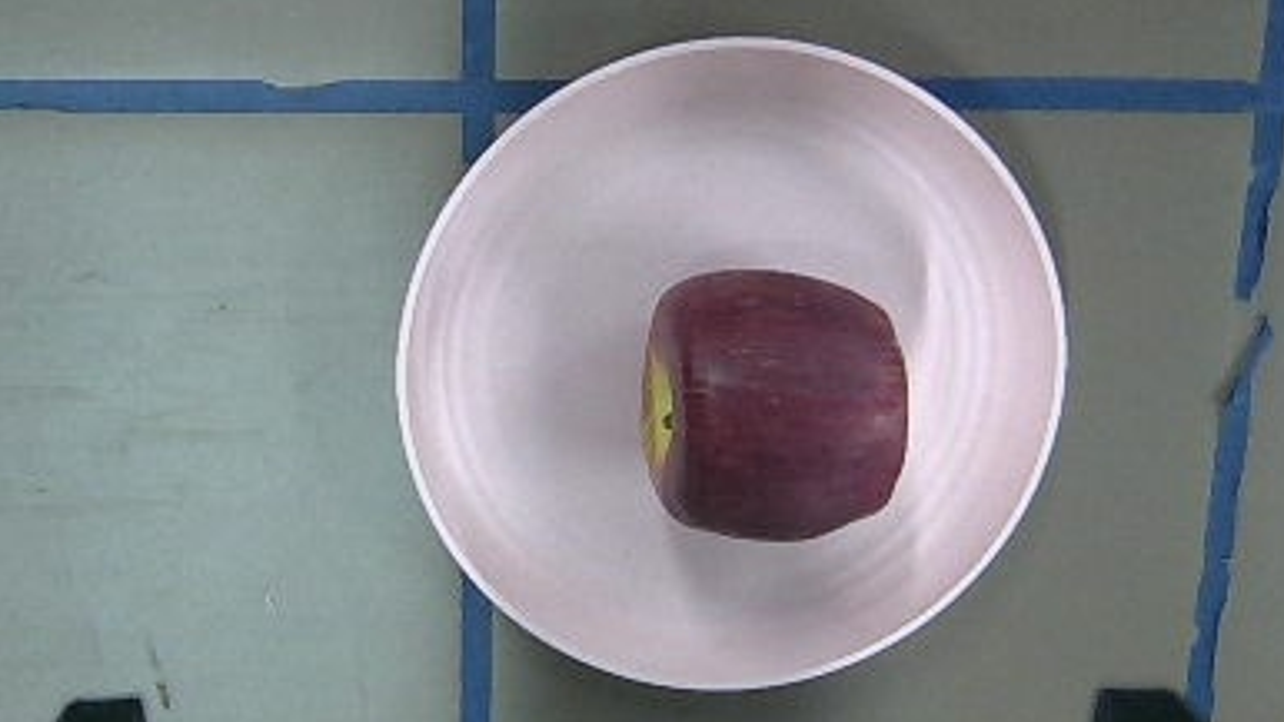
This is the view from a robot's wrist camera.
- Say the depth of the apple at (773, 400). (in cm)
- I'd estimate 40.3cm.
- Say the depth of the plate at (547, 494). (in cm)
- I'd estimate 48.8cm.
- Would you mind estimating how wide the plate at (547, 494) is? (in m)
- Just about 0.197m.
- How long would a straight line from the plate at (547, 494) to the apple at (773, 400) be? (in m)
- About 0.106m.
